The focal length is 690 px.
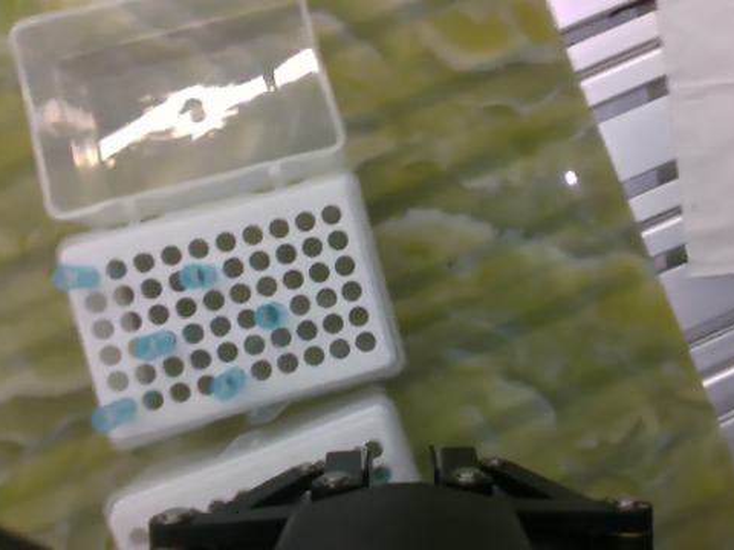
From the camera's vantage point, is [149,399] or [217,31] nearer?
[149,399]

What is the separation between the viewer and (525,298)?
32.6 centimetres

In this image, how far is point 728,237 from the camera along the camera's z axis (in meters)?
0.327

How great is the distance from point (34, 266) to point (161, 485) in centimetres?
11.9

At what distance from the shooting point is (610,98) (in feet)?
1.064

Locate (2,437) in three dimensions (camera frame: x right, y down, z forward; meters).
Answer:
(-0.165, 0.074, 0.328)

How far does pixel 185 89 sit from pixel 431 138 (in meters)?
0.115

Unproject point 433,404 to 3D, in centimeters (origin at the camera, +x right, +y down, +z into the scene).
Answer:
(3.2, 6.2, 32.8)

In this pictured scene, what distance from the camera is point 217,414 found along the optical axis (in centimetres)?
27.4

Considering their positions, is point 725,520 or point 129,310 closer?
point 129,310

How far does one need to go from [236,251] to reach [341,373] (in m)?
0.063

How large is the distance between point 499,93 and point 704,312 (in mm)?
146

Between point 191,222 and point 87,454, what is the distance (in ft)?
0.431

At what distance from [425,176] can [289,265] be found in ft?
0.294

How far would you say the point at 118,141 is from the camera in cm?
32.3

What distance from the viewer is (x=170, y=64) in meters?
0.322

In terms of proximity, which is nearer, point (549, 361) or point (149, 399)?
point (149, 399)

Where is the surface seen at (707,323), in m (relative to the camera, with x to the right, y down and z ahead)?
(0.167, 0.024, 0.329)

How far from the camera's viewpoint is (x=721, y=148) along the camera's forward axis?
1.066 feet

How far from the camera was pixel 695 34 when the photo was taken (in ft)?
1.060

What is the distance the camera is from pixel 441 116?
0.323m
